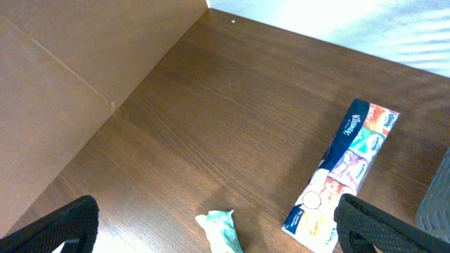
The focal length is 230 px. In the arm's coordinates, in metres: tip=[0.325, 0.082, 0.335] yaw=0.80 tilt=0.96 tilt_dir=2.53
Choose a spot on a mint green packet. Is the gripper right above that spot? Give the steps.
Mint green packet: at (216, 223)
Where the gripper would land: (266, 237)
Offset right in the picture: about -0.079 m
Offset up in the picture: about 0.020 m
Picture right, in the arm's axes = (cos(yaw), sin(yaw)) = (cos(0.80), sin(0.80)) = (0.697, 0.717)
Picture up, in the arm's axes = (-sin(yaw), cos(yaw)) = (-0.717, 0.697)
Move = offset right * picture right + offset up * picture up = -0.079 * (0.697, 0.717) + 0.020 * (-0.717, 0.697) = (-0.069, -0.043) m
Goal = tip + move = (0.325, 0.082) + (-0.069, -0.043) = (0.256, 0.039) m
Length of the move = sqrt((-0.069)^2 + (-0.043)^2) = 0.081 m
Lined up (within 0.02 m)? 0.081 >= 0.02, so no
